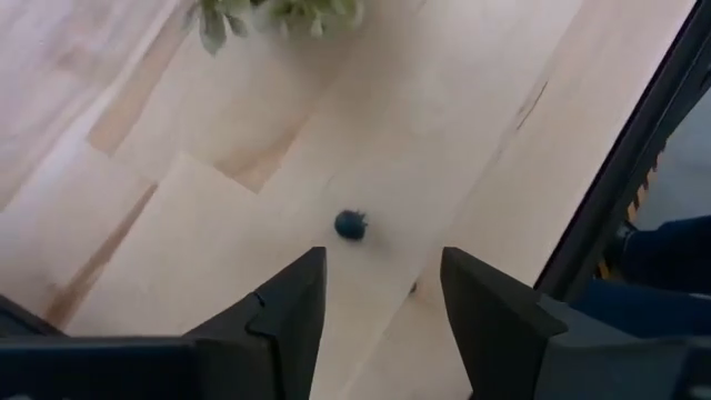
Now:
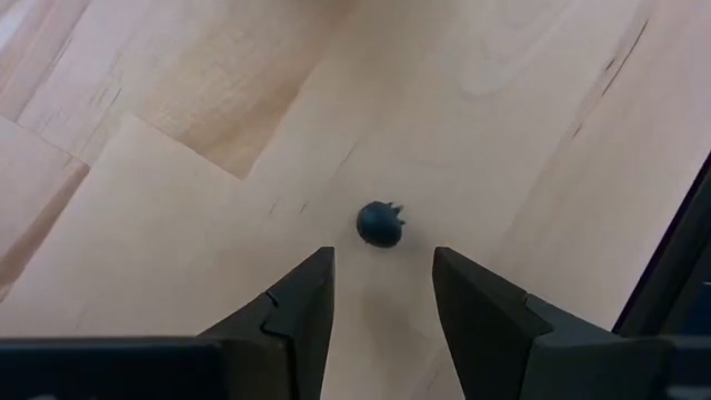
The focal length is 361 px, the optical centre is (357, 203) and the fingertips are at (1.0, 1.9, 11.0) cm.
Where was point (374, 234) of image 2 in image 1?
[346, 232]
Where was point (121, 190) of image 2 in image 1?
[177, 202]
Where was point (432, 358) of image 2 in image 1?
[394, 312]
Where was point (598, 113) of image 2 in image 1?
[513, 144]
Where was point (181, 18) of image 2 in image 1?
[220, 86]
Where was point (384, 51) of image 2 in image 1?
[359, 104]
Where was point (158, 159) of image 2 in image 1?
[201, 181]
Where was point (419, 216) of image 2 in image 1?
[380, 219]
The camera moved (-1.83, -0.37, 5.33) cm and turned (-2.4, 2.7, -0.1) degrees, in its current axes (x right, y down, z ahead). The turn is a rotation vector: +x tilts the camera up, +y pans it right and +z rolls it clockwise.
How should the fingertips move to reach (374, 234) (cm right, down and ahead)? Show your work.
In image 1: (346, 232)
Lens distortion: small
Without the rotation = (346, 232) rotated by (2.4, -2.7, 0.1) degrees = (329, 217)
Shift in x = 329 - 374 = -45 px
Pixels from centre = 329 - 357 = -28 px
Depth = (focal length · move right - pixels from centre · move ahead) / shift = (361 · (-1.83) - (-28) · 5.33) / (-45) = (-660.63 - (-149.24)) / (-45) = -511.39 / (-45) = 11.4 cm
Right of the camera = (x - centre x) · depth / focal length = (374 - 357) · 11.4 / 361 = 0.5 cm
Down from the camera = (y - centre y) · depth / focal length = (234 - 203) · 11.4 / 361 = 1.0 cm
From the fingertips = (right, down, depth) - fingertips = (0.5, 1.0, 11.4) - (1.0, 1.9, 11.0) = (-0.5, -0.9, 0.4) cm
Between the fingers? maybe
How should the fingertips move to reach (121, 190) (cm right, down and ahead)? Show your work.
In image 1: (177, 202)
Lens distortion: small
Without the rotation = (177, 202) rotated by (2.4, -2.7, 0.1) degrees = (155, 186)
Shift in x = 155 - 121 = 34 px
Pixels from centre = 155 - 357 = -202 px
Depth = (focal length · move right - pixels from centre · move ahead) / shift = (361 · (-1.83) - (-202) · 5.33) / 34 = (-660.63 - (-1076.66)) / 34 = 416.03 / 34 = 12.2 cm
Right of the camera = (x - centre x) · depth / focal length = (121 - 357) · 12.2 / 361 = -8.0 cm
Down from the camera = (y - centre y) · depth / focal length = (190 - 203) · 12.2 / 361 = -0.4 cm
From the fingertips = (right, down, depth) - fingertips = (-8.0, -0.4, 12.2) - (1.0, 1.9, 11.0) = (-9.0, -2.3, 1.2) cm
Between the fingers? no
